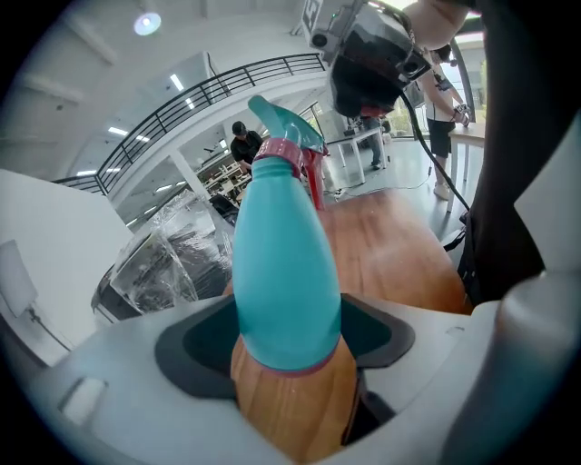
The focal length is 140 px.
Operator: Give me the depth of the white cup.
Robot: I'd need a view that shows the white cup, and this one doesn't.
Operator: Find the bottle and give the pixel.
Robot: (282, 272)
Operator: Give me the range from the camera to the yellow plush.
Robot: The camera can't see the yellow plush from here.
